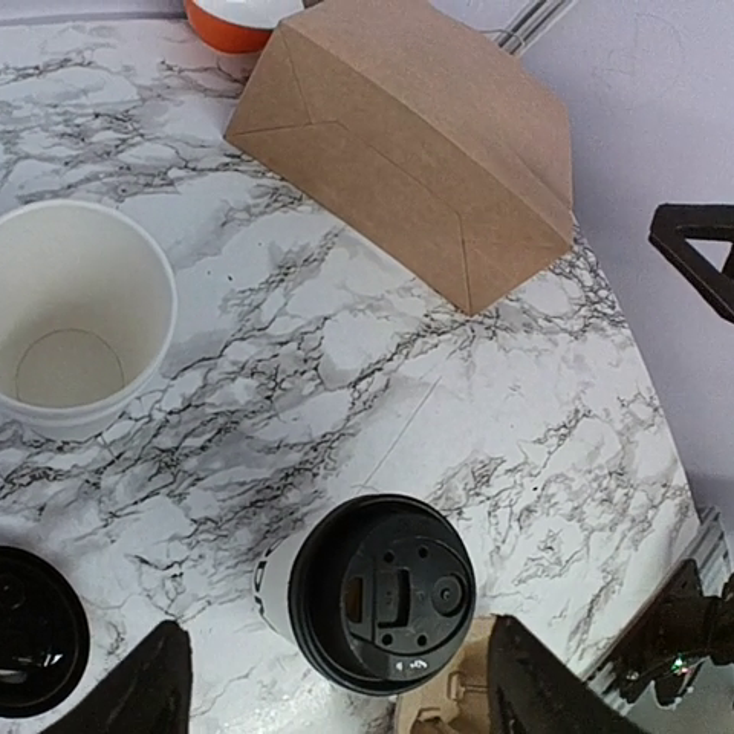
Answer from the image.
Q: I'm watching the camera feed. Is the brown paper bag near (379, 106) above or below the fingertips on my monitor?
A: Above
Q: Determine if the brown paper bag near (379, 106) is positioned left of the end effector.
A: No
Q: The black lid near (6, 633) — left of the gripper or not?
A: Yes
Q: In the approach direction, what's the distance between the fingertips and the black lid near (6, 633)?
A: Roughly 7.3 centimetres
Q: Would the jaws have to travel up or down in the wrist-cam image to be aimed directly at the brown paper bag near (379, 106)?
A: Up
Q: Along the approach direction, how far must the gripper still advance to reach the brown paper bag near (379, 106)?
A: Roughly 29.8 centimetres
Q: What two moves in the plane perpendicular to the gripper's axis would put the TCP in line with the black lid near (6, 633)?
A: 17.3 centimetres to the left / 12.3 centimetres down
